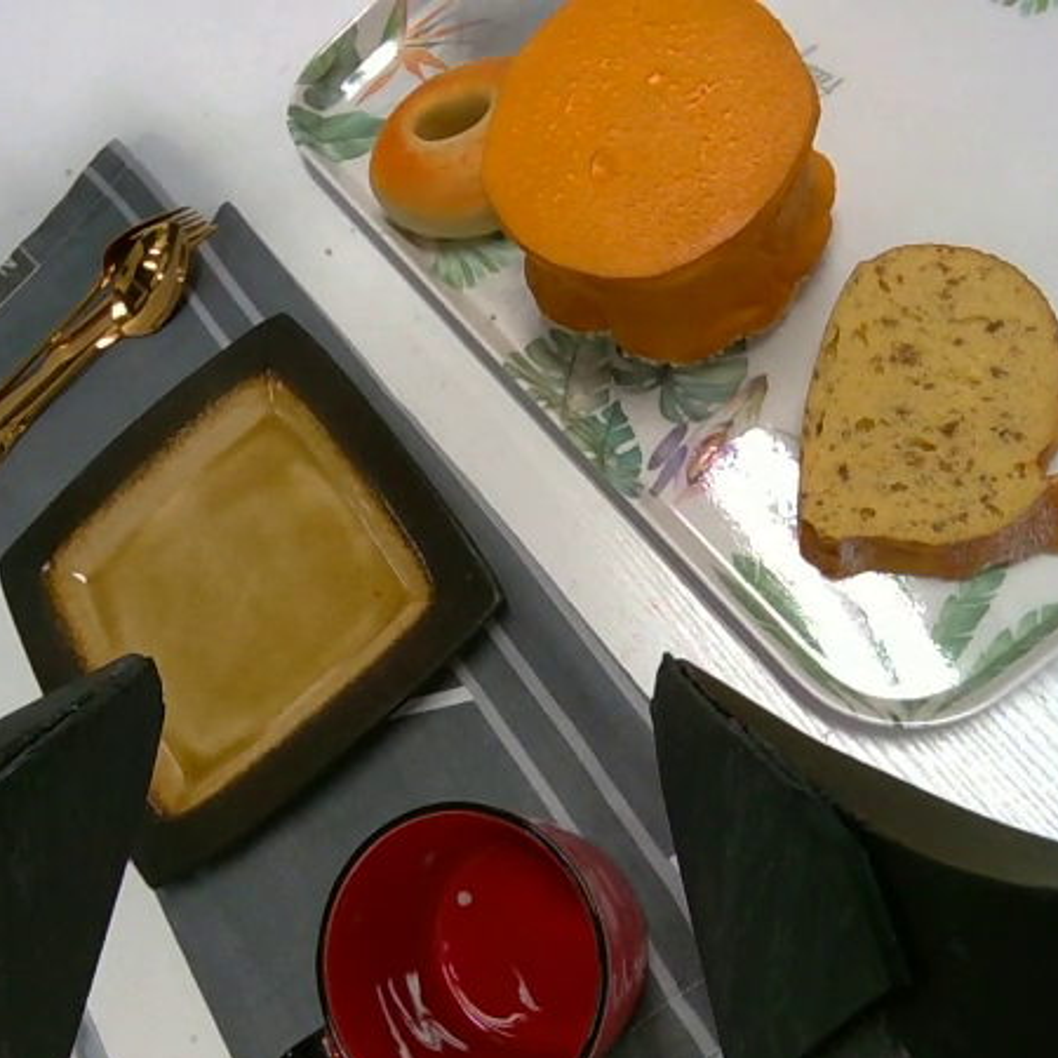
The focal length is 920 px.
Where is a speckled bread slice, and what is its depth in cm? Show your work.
Position in the image: (939, 410)
Opposite edges: (940, 245), (940, 577)
Apparent size = 577 - 245 = 332 px
Real size ~ 11.8 cm
Depth = focal length * real size / apparent size = 920 * 11.8 / 332 = 32.7 cm
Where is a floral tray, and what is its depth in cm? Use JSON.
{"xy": [1042, 153], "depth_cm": 34.3}
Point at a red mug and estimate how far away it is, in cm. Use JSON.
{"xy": [483, 939], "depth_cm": 33.2}
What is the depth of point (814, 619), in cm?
32.8
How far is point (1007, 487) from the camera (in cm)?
29.5
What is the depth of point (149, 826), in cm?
38.6
